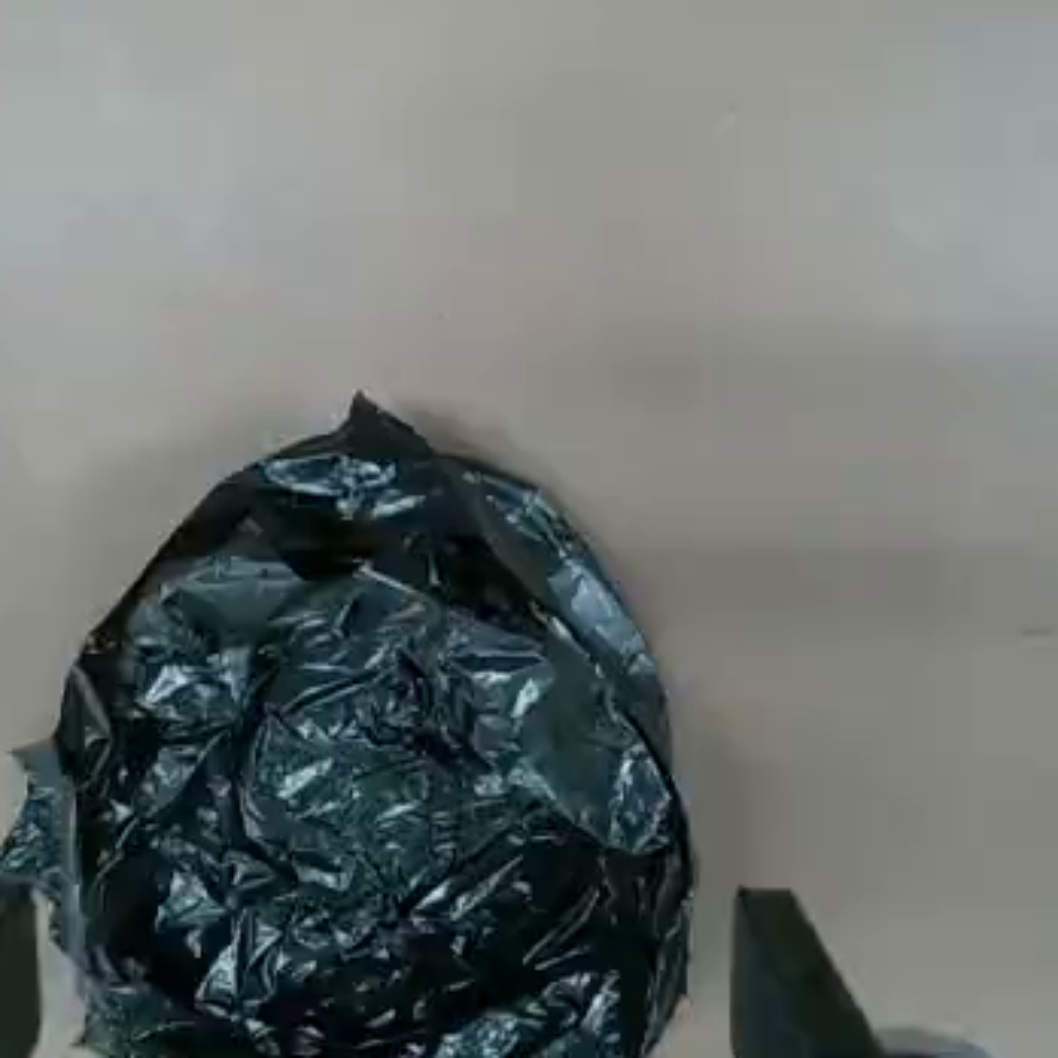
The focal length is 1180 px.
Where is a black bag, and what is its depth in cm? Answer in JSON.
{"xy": [351, 828], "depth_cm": 58.6}
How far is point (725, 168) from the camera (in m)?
0.533
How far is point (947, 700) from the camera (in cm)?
59.1
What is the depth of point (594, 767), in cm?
47.7
